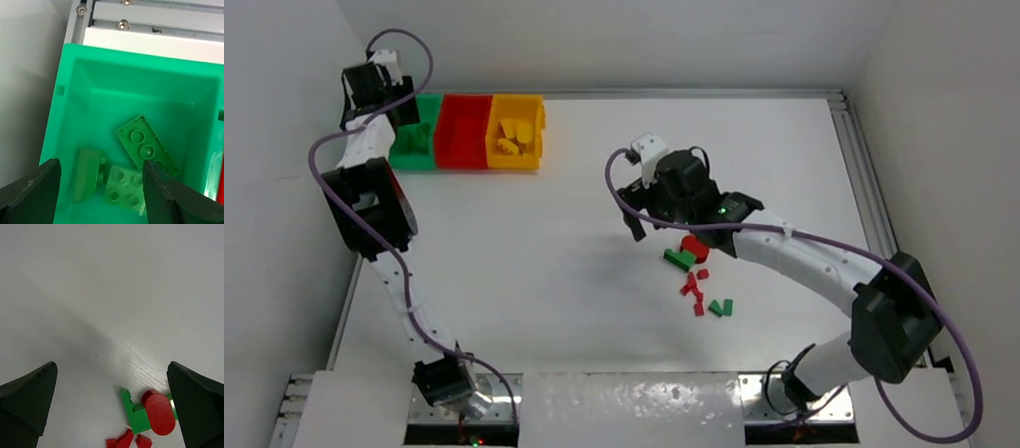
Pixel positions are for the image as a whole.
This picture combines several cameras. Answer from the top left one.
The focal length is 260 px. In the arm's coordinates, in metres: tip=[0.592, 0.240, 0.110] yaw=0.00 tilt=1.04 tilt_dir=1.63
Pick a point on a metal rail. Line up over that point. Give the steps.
Metal rail: at (194, 16)
Where the gripper would land: (114, 168)
Offset right in the image ≈ 0.085 m
Offset up in the image ≈ 0.162 m
Image right, in the arm's axes = (cos(yaw), sin(yaw)) = (cos(0.00), sin(0.00)) = (1.000, 0.000)
Image up, in the arm's axes = (-sin(yaw), cos(yaw)) = (0.000, 1.000)
Move = offset right × image right + offset up × image up = 0.085 × (1.000, 0.000) + 0.162 × (0.000, 1.000) = (0.085, 0.162) m
Target = tip + move = (0.592, 0.240) + (0.085, 0.162) = (0.677, 0.402) m
Distance to move = √(0.085² + 0.162²) = 0.183 m
Lined up before the move (within 0.02 m)? 0.183 ≥ 0.02, so no
